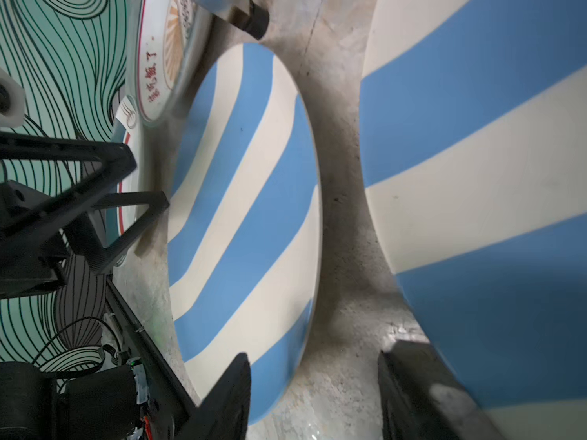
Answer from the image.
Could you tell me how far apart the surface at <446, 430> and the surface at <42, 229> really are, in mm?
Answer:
About 177mm
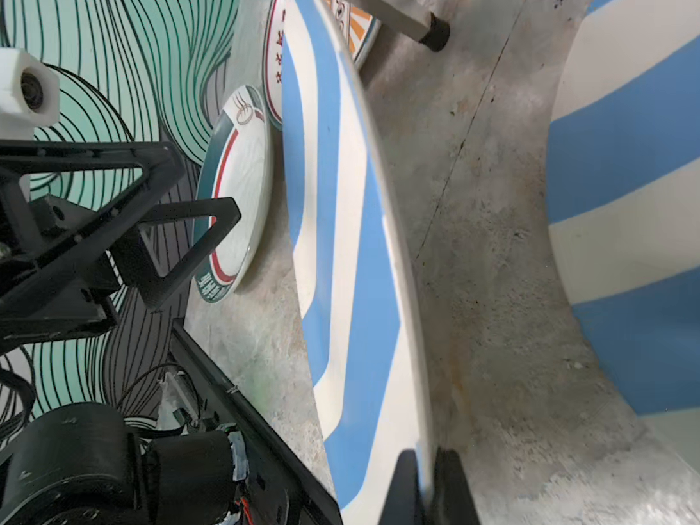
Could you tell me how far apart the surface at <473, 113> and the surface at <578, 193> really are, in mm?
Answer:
About 77mm
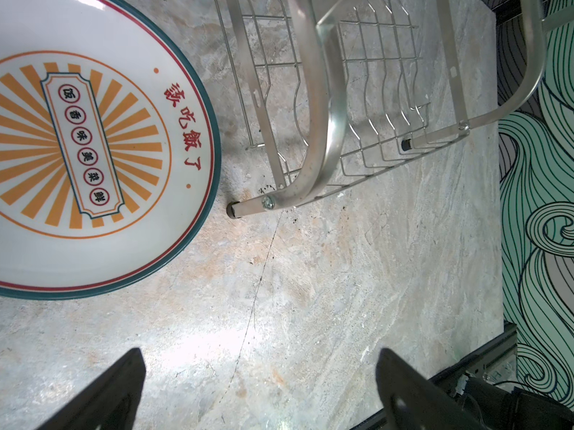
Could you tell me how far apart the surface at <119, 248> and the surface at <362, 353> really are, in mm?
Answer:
About 320mm
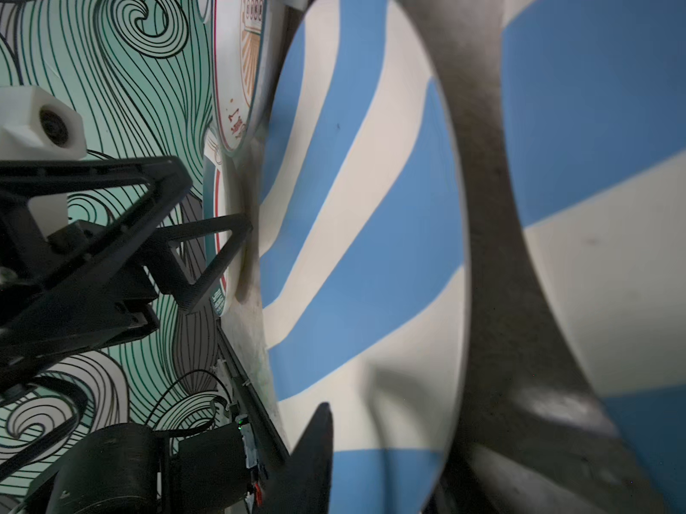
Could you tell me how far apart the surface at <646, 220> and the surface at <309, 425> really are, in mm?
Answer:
About 86mm
